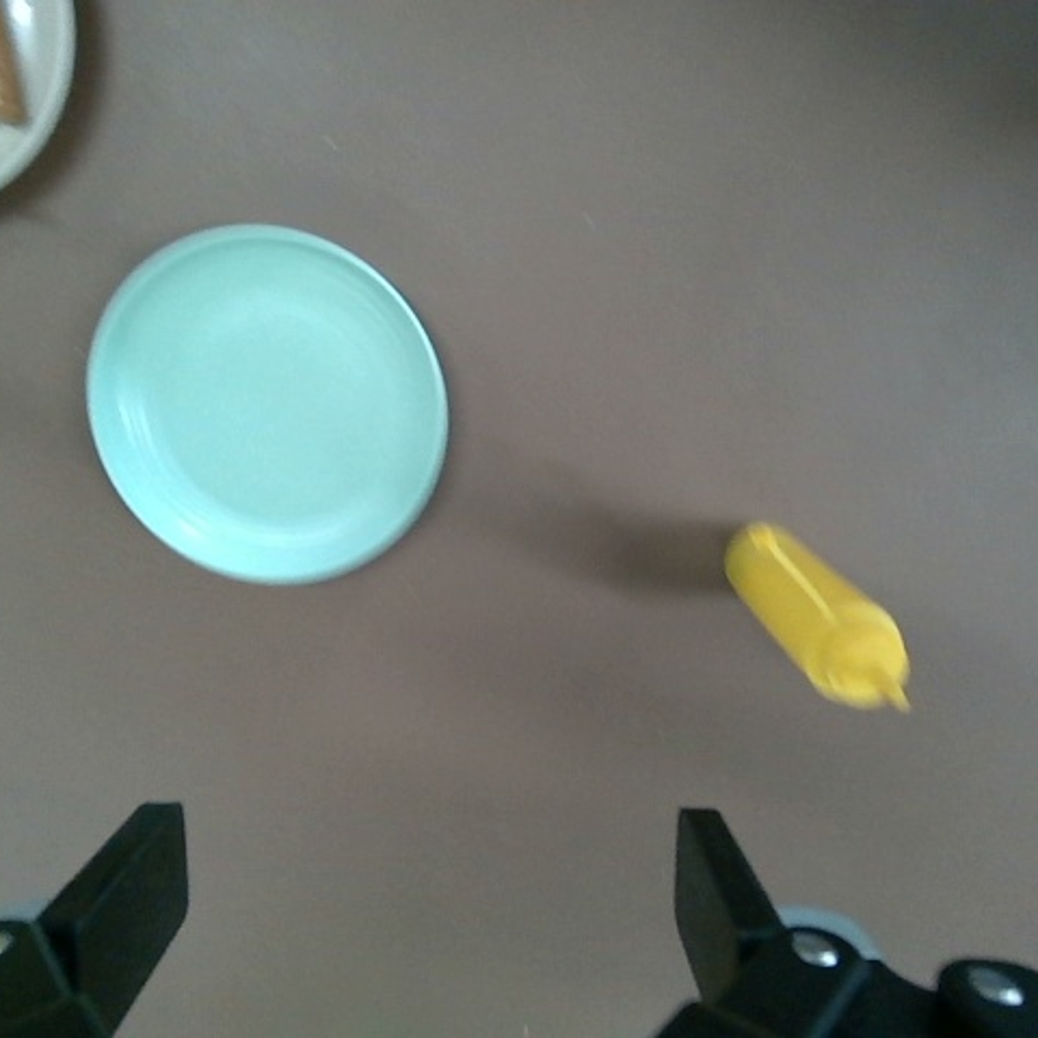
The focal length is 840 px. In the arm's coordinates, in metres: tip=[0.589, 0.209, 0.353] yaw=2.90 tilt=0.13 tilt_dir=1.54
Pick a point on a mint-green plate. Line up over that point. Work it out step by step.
Mint-green plate: pixel (264, 388)
Going straight down, the gripper lands at: (454, 480)
Gap right in the image: about -0.108 m
Gap up in the image: about 0.058 m
Image right, in the arm's axes = (cos(yaw), sin(yaw)) = (cos(2.90), sin(2.90)) = (-0.971, 0.239)
Image up, in the arm's axes = (-sin(yaw), cos(yaw)) = (-0.239, -0.971)
Move = gap right * image right + gap up * image up = -0.108 * (-0.971, 0.239) + 0.058 * (-0.239, -0.971) = (0.091, -0.082) m
Target = tip + move = (0.589, 0.209) + (0.091, -0.082) = (0.680, 0.127) m
Distance to move = sqrt(0.091^2 + (-0.082)^2) = 0.122 m
Lined up before moving (within 0.02 m)? 0.122 >= 0.02, so no
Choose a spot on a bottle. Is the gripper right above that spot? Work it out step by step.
Bottle: pixel (827, 626)
Going straight down, the gripper lands at: (454, 480)
Gap right in the image: about 0.176 m
Gap up in the image: about -0.047 m
Image right, in the arm's axes = (cos(yaw), sin(yaw)) = (cos(2.90), sin(2.90)) = (-0.971, 0.239)
Image up, in the arm's axes = (-sin(yaw), cos(yaw)) = (-0.239, -0.971)
Move = gap right * image right + gap up * image up = 0.176 * (-0.971, 0.239) + (-0.047) * (-0.239, -0.971) = (-0.160, 0.088) m
Target = tip + move = (0.589, 0.209) + (-0.160, 0.088) = (0.429, 0.297) m
Distance to move = sqrt((-0.160)^2 + 0.088^2) = 0.183 m
Lined up (within 0.02 m)? 0.183 >= 0.02, so no
